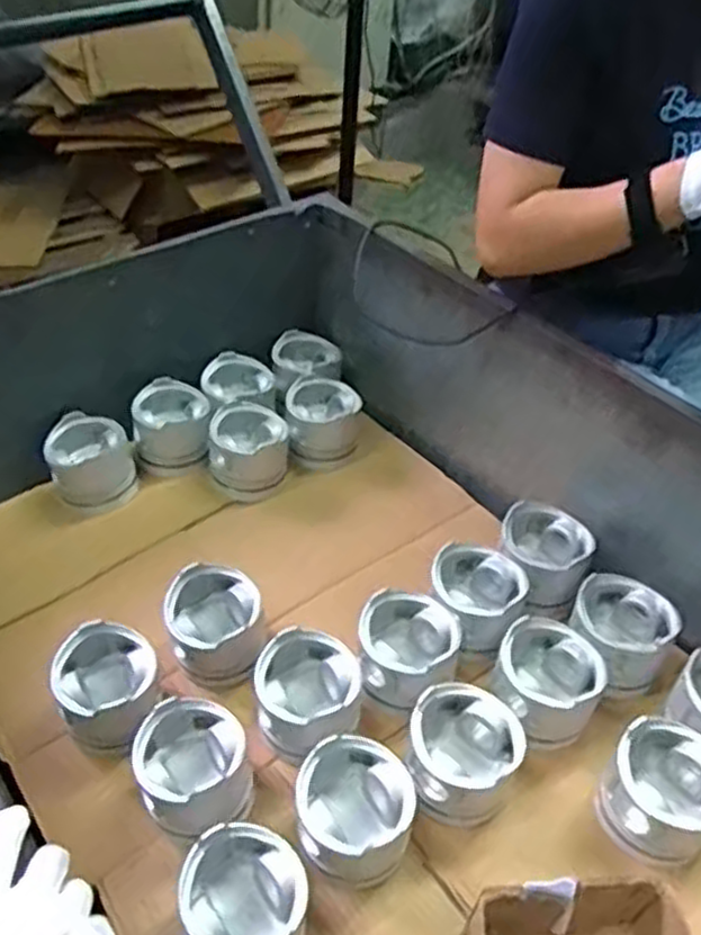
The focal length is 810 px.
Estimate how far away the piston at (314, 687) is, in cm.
82.5
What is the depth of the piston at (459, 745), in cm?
77.4
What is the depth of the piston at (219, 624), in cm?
89.9
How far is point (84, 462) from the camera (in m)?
1.018
